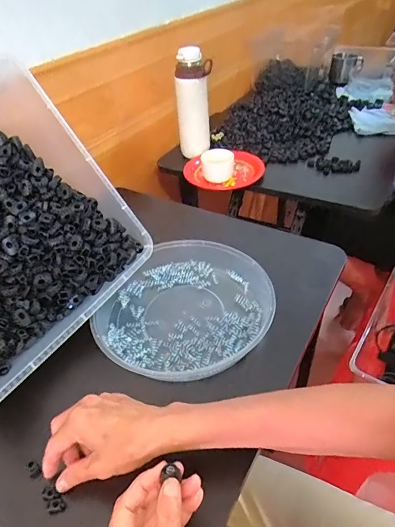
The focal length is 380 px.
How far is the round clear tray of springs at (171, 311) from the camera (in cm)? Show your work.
Edge pixels: (90, 320), (273, 319)
Physical span ≈ 24.3 cm
Span in the image = sqrt((273 - 90)^2 + (320 - 319)^2) = 183 px
Depth = focal length * physical span / span in the image = 380 * 24.3 / 183 = 50.5 cm
